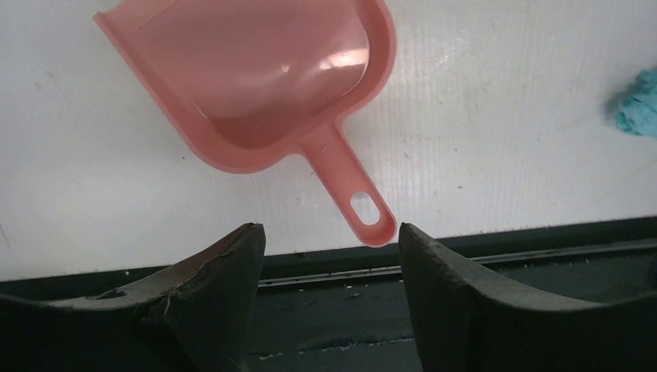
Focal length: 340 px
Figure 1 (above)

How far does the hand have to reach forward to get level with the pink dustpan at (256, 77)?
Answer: Around 4.3 inches
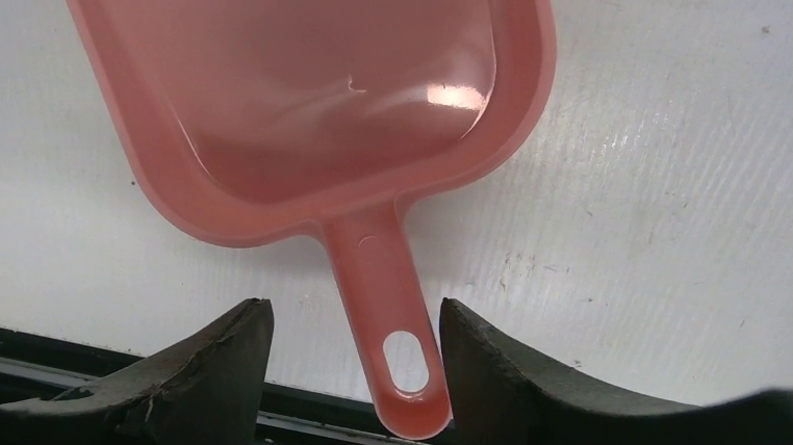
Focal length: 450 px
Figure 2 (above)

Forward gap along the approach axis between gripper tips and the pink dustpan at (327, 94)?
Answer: Around 2.6 inches
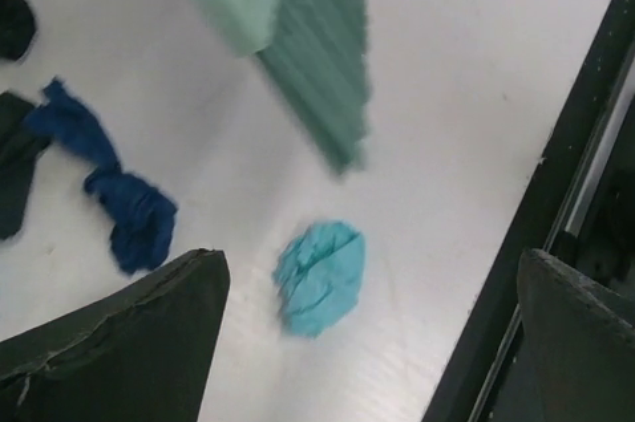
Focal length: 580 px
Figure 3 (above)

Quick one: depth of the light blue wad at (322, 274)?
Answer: Around 11.8 inches
